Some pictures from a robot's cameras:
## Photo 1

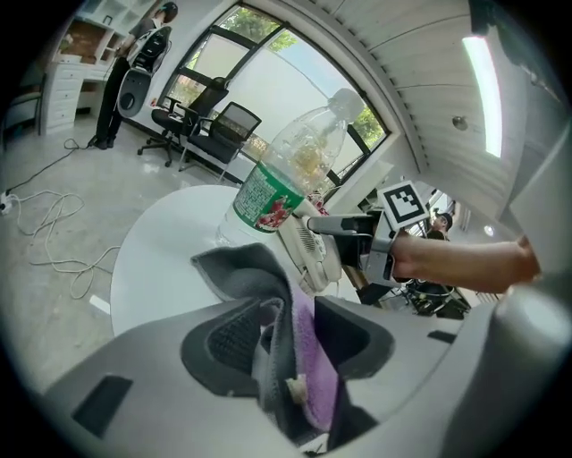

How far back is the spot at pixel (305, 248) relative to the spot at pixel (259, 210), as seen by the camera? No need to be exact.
0.11 metres.
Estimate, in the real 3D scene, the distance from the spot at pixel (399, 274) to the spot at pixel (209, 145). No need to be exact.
1.75 metres.
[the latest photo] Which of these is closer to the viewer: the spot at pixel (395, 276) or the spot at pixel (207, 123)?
The spot at pixel (395, 276).
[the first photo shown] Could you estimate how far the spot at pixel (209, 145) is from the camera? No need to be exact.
1.18 metres.
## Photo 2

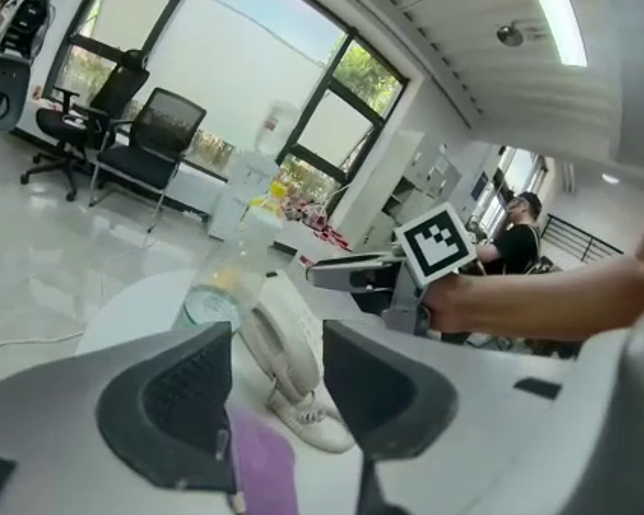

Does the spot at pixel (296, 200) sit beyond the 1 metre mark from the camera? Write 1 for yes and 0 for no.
1
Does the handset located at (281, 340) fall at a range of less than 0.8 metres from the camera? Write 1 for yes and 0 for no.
1
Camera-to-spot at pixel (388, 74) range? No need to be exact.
2.29 metres.
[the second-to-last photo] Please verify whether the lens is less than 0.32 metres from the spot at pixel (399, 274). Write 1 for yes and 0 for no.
1
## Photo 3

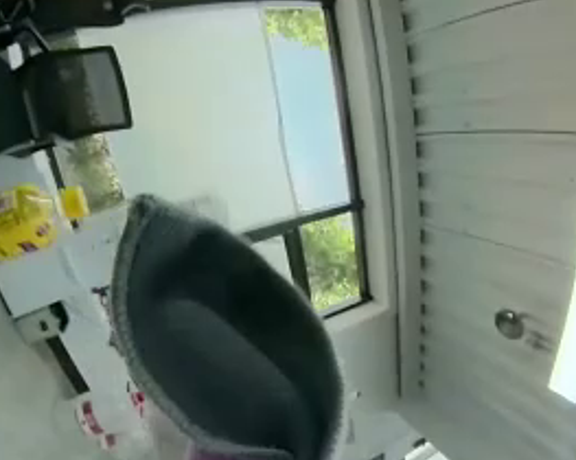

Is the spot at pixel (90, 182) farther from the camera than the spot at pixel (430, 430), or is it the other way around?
The spot at pixel (430, 430).
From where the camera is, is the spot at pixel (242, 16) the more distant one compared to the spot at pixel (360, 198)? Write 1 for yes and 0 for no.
0
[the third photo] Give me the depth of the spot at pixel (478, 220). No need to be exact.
2.19 metres.
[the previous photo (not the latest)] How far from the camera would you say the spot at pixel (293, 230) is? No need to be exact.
2.52 metres.
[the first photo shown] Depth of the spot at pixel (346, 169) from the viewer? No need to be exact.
2.49 metres.
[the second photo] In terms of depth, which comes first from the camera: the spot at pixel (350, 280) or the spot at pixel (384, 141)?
The spot at pixel (350, 280).
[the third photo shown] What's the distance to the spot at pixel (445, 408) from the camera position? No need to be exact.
2.90 metres.
